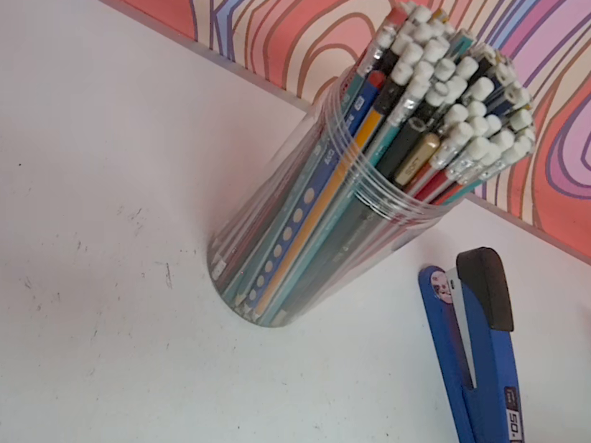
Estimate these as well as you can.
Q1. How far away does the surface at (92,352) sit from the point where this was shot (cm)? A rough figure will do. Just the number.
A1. 25

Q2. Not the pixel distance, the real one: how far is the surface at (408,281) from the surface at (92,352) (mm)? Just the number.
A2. 275

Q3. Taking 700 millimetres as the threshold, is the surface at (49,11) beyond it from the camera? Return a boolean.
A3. false

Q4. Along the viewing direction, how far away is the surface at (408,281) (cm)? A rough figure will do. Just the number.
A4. 43

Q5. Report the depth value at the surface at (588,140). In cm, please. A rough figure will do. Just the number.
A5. 54

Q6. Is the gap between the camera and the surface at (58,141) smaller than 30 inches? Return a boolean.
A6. true

